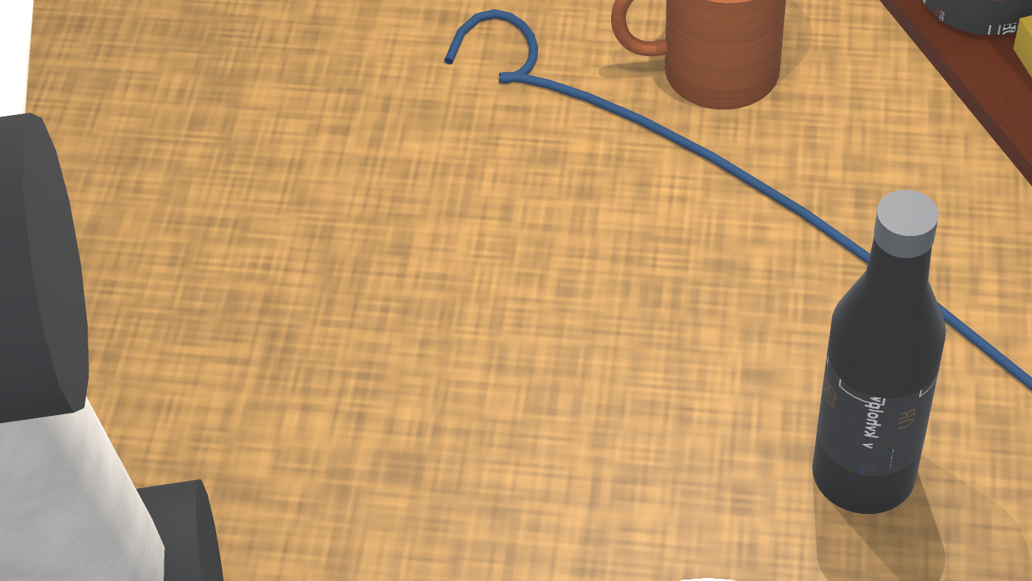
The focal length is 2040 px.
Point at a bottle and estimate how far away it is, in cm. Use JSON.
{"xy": [881, 365], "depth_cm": 105.8}
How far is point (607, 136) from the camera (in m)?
1.356
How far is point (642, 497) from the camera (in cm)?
118.1
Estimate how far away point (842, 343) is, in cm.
106.8
